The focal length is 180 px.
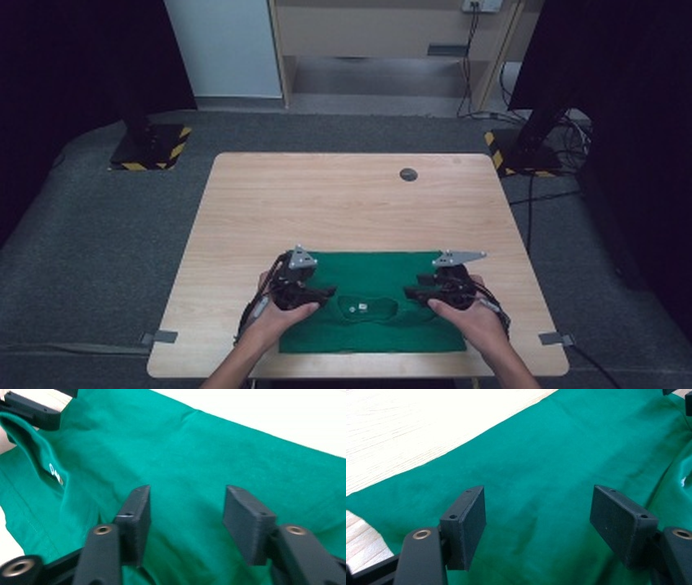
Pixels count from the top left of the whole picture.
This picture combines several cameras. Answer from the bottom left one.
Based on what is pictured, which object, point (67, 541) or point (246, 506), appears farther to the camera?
point (67, 541)

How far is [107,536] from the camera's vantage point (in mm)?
64

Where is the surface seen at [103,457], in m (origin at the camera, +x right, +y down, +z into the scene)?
(-0.078, -0.033, 0.198)

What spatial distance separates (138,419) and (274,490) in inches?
6.51

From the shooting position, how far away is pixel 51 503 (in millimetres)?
186

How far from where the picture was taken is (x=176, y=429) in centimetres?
19.3

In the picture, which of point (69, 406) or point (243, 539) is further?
point (69, 406)

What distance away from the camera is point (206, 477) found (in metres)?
0.16

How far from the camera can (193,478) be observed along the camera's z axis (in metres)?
0.16

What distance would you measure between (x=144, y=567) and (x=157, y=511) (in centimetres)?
4.8

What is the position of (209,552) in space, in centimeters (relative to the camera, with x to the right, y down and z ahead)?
(2.6, 4.7, 12.6)

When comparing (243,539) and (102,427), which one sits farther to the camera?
(102,427)

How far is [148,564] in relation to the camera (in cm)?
12.7

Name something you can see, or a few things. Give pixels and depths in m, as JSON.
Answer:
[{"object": "collar label", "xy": [54, 473], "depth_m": 0.182}, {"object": "fabric", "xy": [229, 441], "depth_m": 0.169}]

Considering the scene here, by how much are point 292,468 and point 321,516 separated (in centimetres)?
3.9

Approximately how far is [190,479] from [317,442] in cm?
11.4

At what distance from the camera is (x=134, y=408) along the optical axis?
0.22 metres

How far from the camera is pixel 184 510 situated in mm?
147
